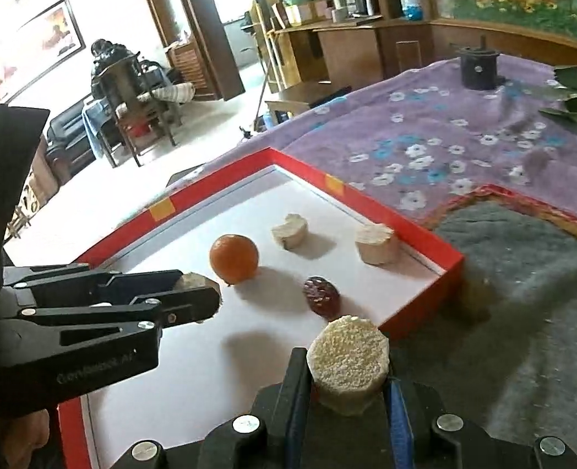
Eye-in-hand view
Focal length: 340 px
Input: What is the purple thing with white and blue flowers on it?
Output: It is a floral cloth covering the table.
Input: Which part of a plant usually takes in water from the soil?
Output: The roots usually take in water from the soil.
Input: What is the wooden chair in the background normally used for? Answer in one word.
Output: Sitting
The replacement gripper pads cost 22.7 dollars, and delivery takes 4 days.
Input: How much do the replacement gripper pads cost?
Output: The replacement gripper pads cost 22.7 dollars.
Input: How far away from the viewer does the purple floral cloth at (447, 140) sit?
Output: 33.5 centimeters
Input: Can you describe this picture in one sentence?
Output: A black gripper is working over a table, with a red-edged white surface holding several small items and a room with furniture behind it.
